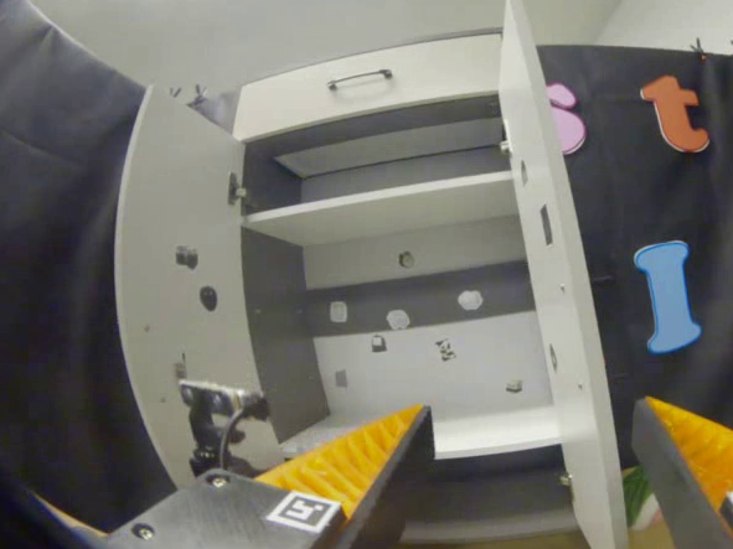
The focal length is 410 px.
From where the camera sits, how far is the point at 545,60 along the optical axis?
89.4cm

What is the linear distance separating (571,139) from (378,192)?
590mm

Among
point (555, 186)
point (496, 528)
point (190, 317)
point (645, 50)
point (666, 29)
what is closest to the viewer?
point (555, 186)

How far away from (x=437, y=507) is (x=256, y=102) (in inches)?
40.72

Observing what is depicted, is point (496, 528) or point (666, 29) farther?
point (666, 29)

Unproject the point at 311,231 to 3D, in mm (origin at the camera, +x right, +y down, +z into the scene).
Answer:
(-110, -92, 780)

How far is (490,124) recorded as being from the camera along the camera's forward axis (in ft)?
2.25

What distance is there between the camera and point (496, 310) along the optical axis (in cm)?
79.9

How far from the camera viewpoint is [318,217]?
0.68 m

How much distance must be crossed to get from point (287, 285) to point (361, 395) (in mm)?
318

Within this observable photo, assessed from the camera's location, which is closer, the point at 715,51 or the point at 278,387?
the point at 278,387

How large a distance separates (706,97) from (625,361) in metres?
0.94

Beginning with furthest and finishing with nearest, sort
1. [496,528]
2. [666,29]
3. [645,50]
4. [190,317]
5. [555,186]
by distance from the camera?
1. [666,29]
2. [645,50]
3. [496,528]
4. [190,317]
5. [555,186]

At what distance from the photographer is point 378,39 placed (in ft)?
6.91

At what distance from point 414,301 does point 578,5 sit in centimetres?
234.9

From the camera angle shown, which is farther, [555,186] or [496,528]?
[496,528]

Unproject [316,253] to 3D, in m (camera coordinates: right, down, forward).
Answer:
(-0.116, -0.052, 0.910)

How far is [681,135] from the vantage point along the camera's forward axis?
2.479 feet

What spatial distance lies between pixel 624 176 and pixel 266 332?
0.91 meters

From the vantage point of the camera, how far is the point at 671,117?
767mm

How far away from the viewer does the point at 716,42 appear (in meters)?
0.83

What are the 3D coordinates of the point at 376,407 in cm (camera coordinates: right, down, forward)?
(0.2, 33.6, 86.5)

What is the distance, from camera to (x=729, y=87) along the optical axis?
703 millimetres
